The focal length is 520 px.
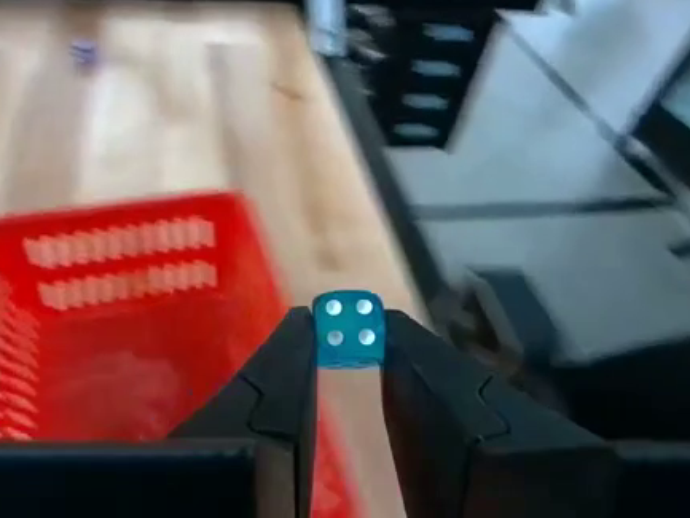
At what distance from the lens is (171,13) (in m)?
0.474

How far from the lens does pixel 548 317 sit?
21.9 centimetres

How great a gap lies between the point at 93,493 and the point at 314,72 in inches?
17.36

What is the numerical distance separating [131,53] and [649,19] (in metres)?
3.704

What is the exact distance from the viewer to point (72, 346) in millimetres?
225

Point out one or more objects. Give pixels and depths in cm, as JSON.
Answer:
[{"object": "red slotted plastic basket", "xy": [104, 345], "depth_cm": 22.9}]

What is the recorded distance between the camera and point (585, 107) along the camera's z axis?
2344 mm

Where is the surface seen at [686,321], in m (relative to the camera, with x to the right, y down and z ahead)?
(0.958, 0.175, 1.540)

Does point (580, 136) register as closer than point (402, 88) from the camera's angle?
No

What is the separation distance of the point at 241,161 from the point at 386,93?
1.099 ft

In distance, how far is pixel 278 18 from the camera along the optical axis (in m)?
0.500

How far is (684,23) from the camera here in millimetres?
3281

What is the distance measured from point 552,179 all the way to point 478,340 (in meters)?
1.852

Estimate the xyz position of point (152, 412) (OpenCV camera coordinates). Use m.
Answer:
(-0.082, 0.065, 0.213)

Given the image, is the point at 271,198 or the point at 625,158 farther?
the point at 625,158

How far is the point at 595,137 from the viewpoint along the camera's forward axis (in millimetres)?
2178

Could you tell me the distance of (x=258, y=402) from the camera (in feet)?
0.223

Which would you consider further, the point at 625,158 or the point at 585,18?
the point at 585,18
